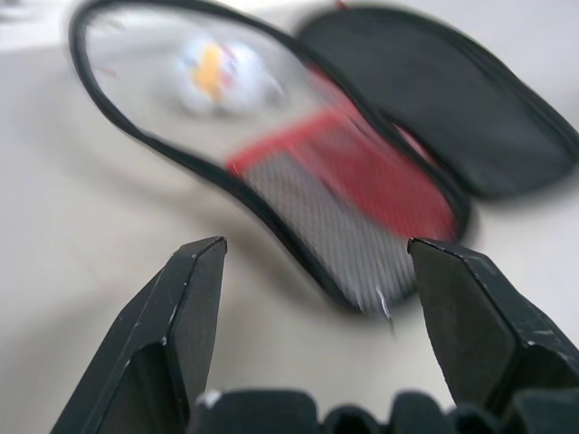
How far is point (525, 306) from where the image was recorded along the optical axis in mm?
66

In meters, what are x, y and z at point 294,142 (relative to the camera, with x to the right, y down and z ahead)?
(0.003, -0.043, 0.201)

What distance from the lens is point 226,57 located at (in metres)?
0.212

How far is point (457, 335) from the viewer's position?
0.252ft

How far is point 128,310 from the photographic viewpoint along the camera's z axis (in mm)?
65

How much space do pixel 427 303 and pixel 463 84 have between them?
0.261 m

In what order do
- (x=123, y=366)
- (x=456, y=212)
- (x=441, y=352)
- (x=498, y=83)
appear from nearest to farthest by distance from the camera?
(x=123, y=366) < (x=441, y=352) < (x=456, y=212) < (x=498, y=83)

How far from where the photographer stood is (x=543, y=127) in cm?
26.8

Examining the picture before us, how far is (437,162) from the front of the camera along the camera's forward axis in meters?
0.231

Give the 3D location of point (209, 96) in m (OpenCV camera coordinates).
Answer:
(-0.047, -0.073, 0.212)

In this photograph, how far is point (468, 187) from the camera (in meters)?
0.221

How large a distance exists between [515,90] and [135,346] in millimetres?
342

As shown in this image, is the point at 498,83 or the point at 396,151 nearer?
the point at 396,151

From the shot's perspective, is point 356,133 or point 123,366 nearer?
point 123,366

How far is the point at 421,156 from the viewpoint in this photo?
0.699ft

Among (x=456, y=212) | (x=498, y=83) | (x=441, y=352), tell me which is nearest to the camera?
(x=441, y=352)

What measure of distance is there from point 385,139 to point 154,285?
17.9cm

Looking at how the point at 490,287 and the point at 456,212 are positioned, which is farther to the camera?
the point at 456,212

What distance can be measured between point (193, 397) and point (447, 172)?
8.13 inches

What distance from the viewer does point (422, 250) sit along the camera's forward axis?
0.100 metres

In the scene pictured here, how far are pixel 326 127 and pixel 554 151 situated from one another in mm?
171

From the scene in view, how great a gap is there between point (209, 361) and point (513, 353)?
6.1cm

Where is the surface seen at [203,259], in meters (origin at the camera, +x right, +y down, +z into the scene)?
(-0.019, 0.009, 0.080)
